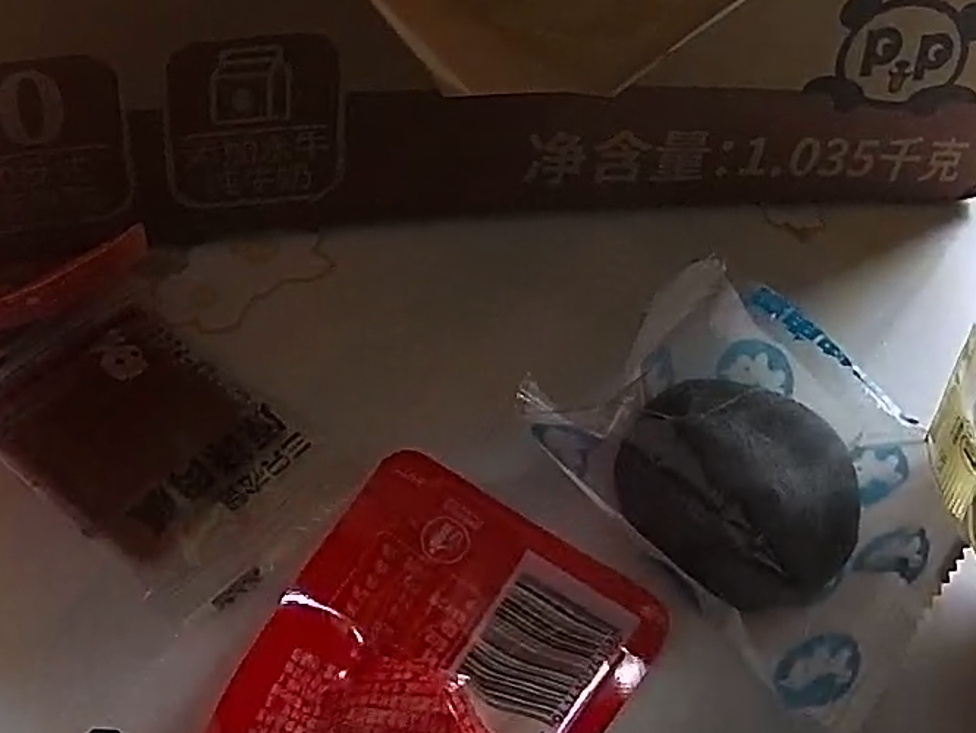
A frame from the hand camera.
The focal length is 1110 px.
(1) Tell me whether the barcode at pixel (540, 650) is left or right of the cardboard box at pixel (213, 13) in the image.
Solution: right
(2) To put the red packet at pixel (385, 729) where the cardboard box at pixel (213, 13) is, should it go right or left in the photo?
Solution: left
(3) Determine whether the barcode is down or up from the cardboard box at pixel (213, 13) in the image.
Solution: down
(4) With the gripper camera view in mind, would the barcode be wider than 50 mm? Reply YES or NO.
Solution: NO
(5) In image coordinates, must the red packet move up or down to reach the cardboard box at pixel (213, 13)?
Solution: up
